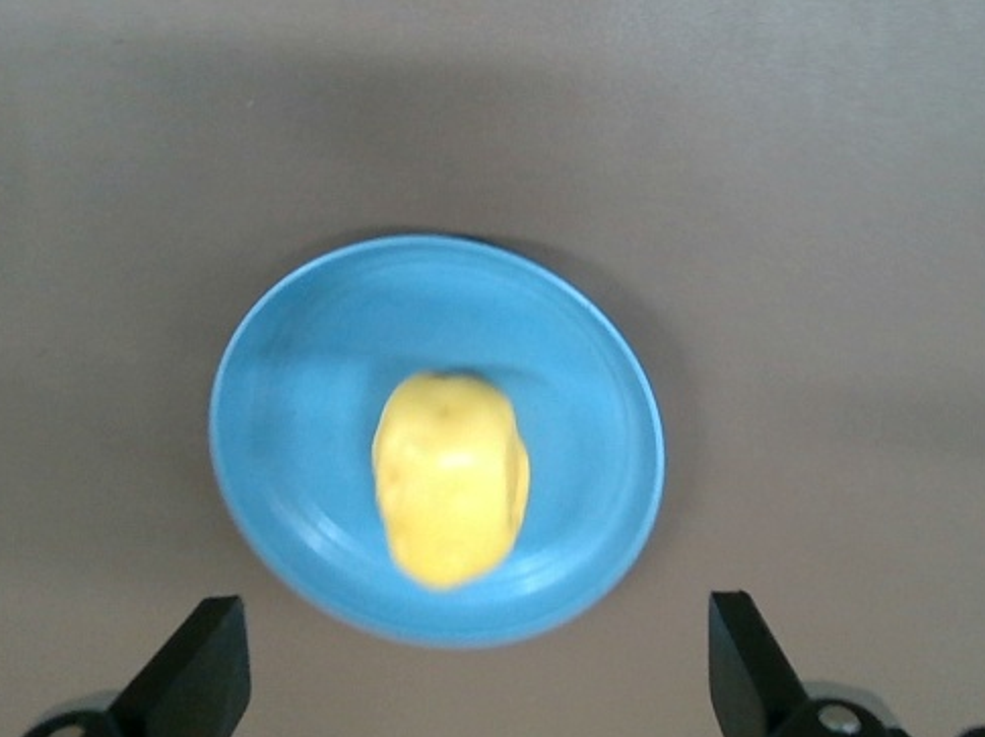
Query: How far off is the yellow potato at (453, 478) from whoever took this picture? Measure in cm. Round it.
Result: about 31 centimetres
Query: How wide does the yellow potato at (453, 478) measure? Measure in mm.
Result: about 64 millimetres
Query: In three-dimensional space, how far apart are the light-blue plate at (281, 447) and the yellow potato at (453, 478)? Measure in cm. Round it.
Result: about 10 centimetres
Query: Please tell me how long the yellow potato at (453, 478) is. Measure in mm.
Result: about 90 millimetres
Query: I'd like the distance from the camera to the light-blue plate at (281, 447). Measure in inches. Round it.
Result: about 14 inches
